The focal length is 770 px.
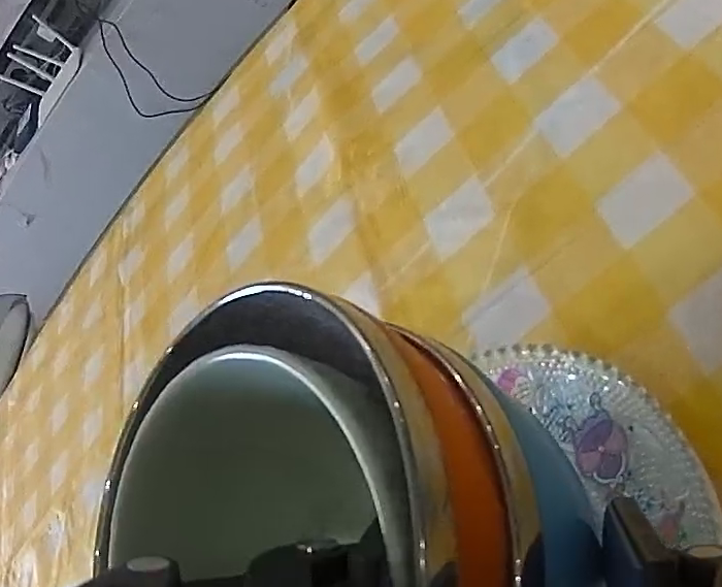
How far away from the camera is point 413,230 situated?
1.076ft

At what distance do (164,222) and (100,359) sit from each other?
4.31 inches

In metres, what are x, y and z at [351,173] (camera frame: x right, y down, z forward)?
(-0.006, -0.059, 0.383)

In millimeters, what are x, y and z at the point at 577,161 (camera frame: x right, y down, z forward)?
(78, -49, 273)

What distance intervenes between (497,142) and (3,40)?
1874 mm

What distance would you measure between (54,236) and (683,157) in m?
1.928

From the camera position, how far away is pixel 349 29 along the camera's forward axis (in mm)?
458

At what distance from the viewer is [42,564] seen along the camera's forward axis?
511 millimetres

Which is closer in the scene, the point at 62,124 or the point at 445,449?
the point at 445,449

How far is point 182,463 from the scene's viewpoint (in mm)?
161

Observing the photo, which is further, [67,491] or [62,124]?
[62,124]

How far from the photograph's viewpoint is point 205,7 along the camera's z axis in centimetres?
161.6

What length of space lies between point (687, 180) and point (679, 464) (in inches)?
3.94

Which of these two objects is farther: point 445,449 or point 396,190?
point 396,190

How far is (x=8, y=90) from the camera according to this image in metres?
1.846

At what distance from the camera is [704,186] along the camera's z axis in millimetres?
227

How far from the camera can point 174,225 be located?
53.2 cm

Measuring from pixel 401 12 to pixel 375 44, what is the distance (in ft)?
0.076

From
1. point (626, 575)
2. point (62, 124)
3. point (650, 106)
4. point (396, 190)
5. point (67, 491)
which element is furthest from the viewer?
point (62, 124)

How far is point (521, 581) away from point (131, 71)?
69.14 inches

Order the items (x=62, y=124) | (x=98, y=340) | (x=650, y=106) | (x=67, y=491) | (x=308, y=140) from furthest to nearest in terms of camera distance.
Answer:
1. (x=62, y=124)
2. (x=98, y=340)
3. (x=67, y=491)
4. (x=308, y=140)
5. (x=650, y=106)

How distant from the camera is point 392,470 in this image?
0.351 feet

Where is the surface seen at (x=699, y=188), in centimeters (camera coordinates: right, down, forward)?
(10.7, -3.5, 22.9)
